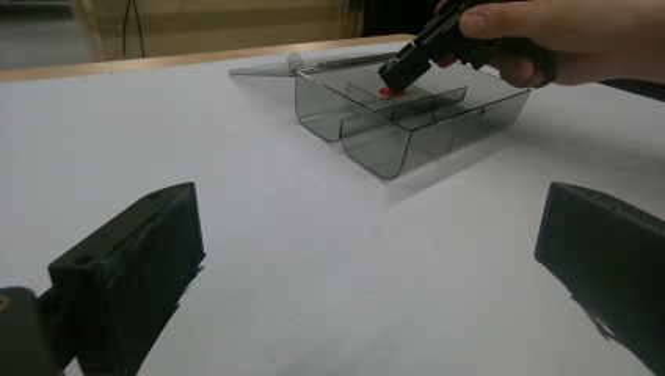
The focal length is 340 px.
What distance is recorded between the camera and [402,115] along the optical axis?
0.997 ft

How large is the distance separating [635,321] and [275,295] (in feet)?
0.420

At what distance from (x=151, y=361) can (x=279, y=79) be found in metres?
0.317

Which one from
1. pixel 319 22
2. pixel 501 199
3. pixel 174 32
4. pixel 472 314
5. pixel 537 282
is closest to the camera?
pixel 472 314

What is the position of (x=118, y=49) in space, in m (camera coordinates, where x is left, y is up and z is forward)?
(0.825, 0.536, 1.301)

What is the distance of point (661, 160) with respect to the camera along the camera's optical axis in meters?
0.325

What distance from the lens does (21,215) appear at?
0.588 feet

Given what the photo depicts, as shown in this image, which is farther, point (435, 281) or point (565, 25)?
point (565, 25)

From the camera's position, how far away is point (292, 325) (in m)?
0.147

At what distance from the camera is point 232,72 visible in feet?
1.236

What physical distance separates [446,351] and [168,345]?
4.52 inches

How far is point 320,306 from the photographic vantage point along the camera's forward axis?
0.156m

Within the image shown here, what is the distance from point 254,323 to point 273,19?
170.2 centimetres

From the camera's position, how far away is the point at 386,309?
15.9 centimetres

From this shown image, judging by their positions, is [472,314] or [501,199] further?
[501,199]

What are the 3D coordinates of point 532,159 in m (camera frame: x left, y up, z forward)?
(-0.176, 0.026, 0.298)

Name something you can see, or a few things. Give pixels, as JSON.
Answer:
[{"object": "box", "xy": [408, 118]}]

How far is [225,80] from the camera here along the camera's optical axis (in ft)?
1.189
